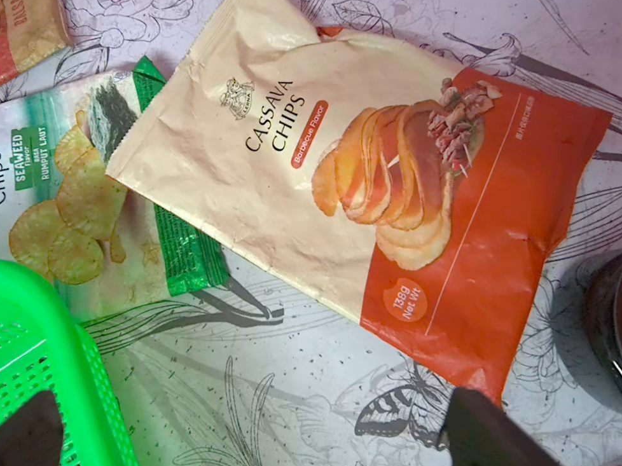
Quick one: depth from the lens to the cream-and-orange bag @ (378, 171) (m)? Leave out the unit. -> 0.298
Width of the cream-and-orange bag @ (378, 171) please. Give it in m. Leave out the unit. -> 0.184
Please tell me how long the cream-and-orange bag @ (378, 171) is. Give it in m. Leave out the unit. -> 0.282
